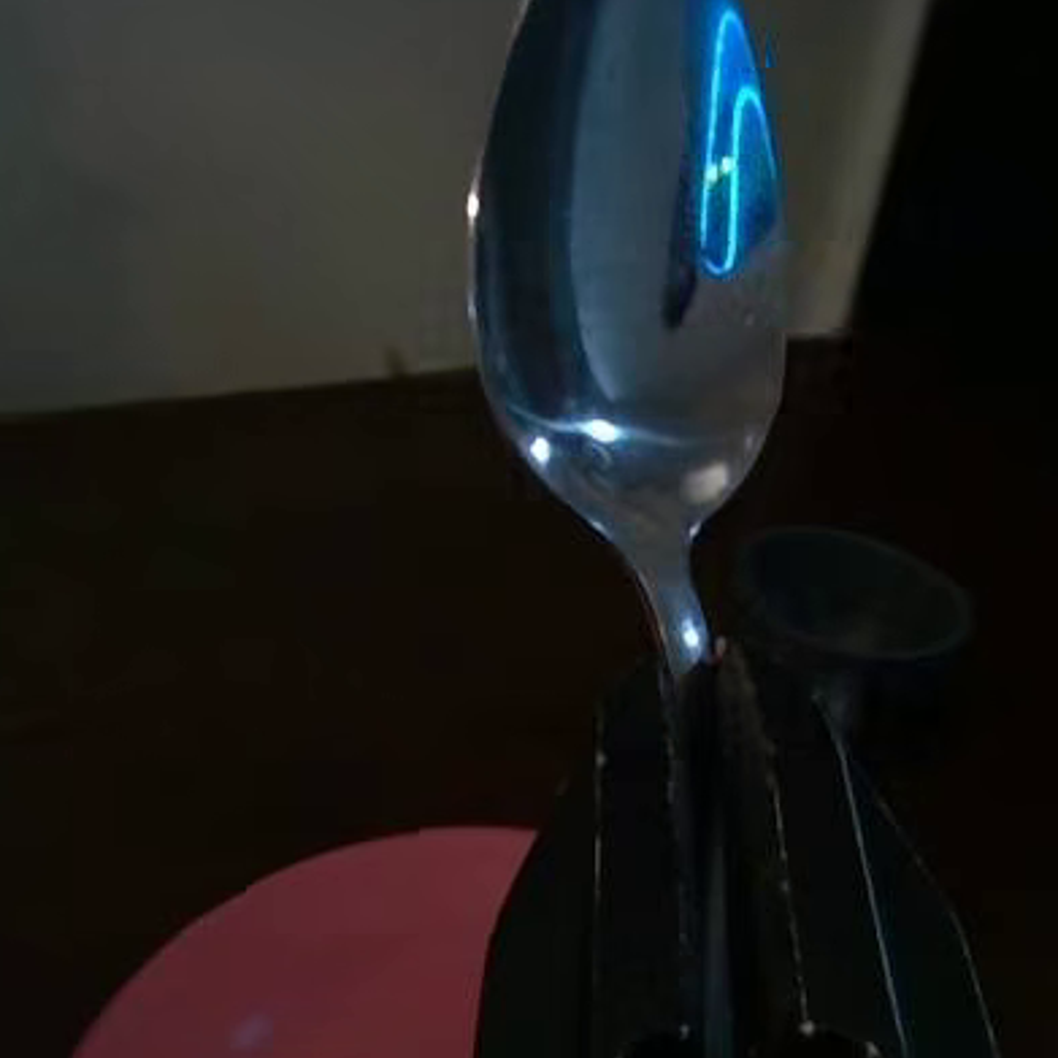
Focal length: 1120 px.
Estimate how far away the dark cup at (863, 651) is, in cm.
43.0
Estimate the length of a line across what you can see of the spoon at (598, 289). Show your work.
Physical size ≈ 3.5 cm
Opposite edges: (472, 289), (780, 289)
Size in pixels = 780 - 472 = 308 px
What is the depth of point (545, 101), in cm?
11.3
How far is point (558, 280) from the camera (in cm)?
11.5
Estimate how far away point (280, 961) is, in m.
0.30
